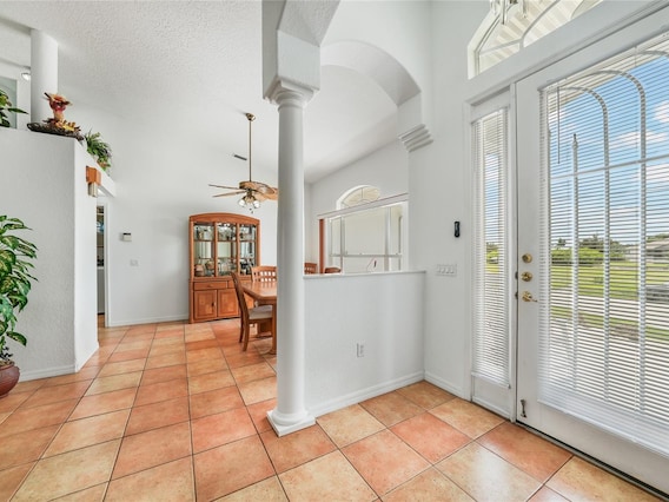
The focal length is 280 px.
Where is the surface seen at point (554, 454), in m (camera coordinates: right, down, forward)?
(1.30, 1.20, 1.66)

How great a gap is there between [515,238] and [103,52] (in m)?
4.33

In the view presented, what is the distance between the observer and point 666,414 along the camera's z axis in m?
1.35

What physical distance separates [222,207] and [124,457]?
4.50 m

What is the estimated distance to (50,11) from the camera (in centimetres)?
257

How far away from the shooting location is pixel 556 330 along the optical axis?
1.75 metres

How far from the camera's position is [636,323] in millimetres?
1440

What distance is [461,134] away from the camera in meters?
2.25

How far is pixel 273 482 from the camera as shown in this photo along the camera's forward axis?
1.48 metres

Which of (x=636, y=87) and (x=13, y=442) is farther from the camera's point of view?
(x=13, y=442)

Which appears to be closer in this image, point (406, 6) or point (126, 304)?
point (406, 6)

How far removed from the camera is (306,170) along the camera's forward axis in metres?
5.96

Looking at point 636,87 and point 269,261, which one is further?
point 269,261

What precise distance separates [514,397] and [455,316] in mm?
664

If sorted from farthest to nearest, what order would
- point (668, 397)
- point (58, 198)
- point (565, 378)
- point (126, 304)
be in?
point (126, 304) → point (58, 198) → point (565, 378) → point (668, 397)

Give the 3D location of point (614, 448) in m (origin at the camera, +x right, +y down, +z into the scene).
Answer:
(1.52, 1.07, 1.51)

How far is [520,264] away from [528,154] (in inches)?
28.7

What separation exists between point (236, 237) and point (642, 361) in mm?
5319

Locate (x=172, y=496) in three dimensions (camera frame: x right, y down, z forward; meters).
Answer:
(-0.79, 1.20, 1.40)

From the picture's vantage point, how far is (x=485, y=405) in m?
2.13

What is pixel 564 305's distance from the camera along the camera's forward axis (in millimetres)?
1714

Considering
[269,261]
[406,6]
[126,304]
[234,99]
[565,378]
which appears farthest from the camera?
[269,261]

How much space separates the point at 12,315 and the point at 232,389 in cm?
180
